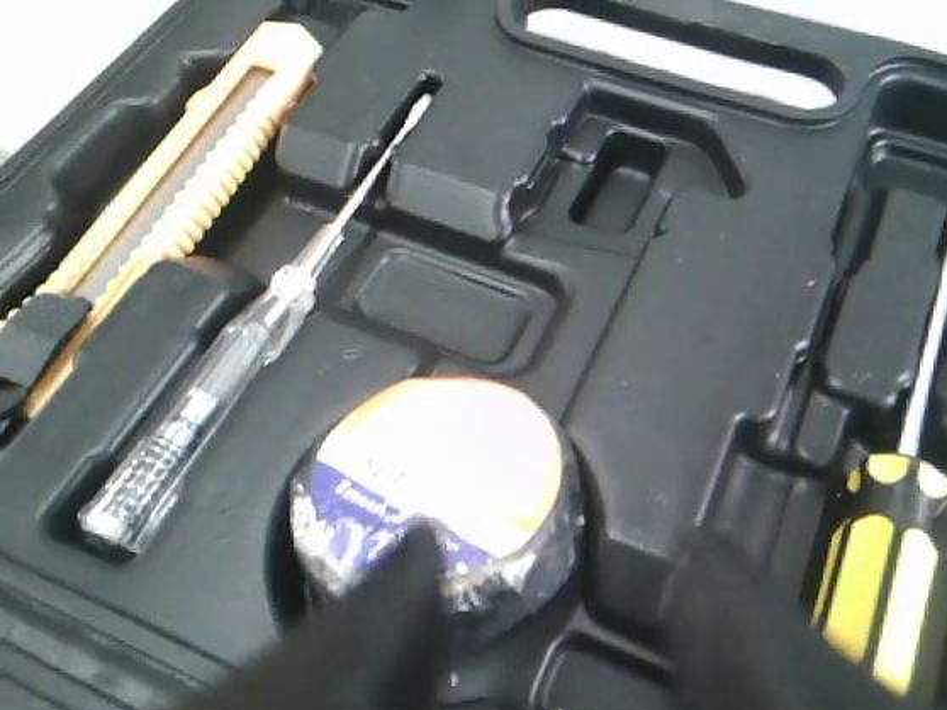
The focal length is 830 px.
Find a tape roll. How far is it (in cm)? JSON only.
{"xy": [438, 484], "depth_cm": 15.1}
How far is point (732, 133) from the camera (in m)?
0.22
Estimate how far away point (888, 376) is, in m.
0.19
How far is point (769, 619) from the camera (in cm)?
8.9
